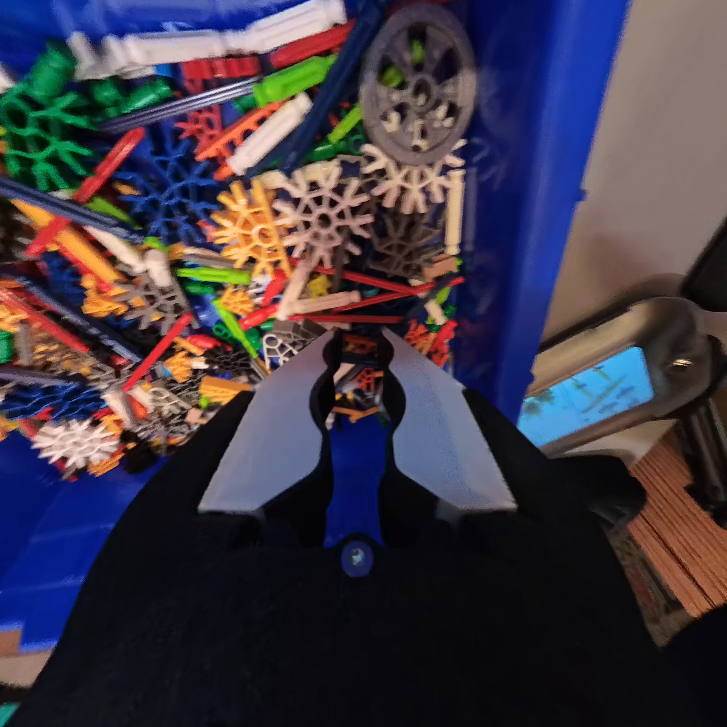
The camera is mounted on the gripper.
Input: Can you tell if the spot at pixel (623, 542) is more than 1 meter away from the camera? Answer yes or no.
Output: yes
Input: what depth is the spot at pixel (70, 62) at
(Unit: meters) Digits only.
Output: 0.080
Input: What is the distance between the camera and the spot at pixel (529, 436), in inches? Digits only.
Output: 8.6
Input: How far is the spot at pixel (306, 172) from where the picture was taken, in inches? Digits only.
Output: 4.4
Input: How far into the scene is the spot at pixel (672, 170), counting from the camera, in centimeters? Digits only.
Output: 13.4
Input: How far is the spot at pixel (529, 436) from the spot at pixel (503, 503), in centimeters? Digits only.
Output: 18.2
